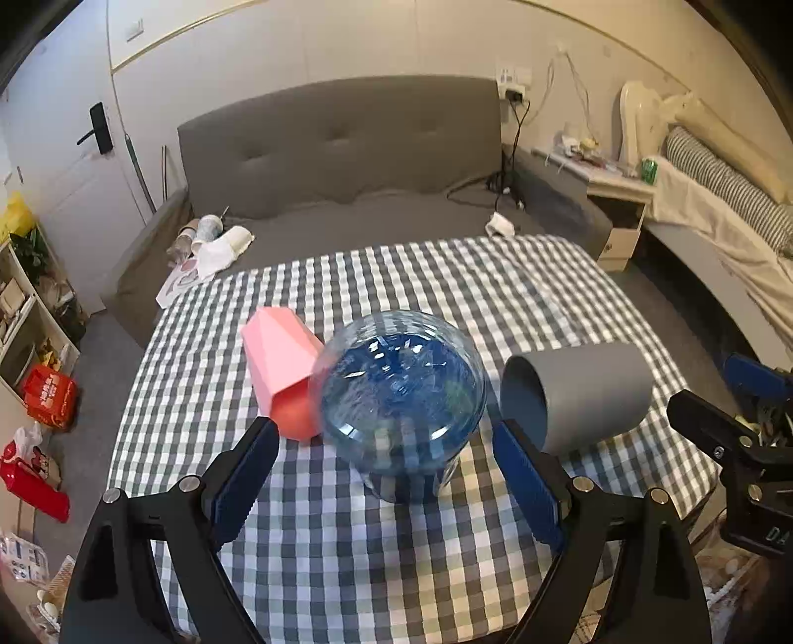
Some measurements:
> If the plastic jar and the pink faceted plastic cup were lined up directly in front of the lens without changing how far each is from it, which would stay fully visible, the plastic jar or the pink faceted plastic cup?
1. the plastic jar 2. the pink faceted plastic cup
1.
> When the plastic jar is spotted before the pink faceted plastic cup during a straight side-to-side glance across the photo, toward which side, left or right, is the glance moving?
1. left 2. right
1.
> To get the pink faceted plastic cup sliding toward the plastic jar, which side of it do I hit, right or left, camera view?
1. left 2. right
1.
